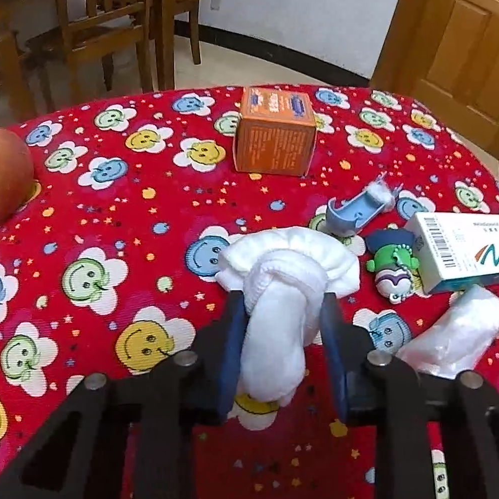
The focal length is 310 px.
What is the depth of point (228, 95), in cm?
27.3
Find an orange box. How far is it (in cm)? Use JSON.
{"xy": [275, 139], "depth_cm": 18.7}
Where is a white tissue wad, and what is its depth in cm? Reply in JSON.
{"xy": [455, 343], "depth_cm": 12.0}
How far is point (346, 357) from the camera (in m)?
0.080
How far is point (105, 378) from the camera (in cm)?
6.3
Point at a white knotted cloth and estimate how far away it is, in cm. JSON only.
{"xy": [283, 271], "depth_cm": 11.2}
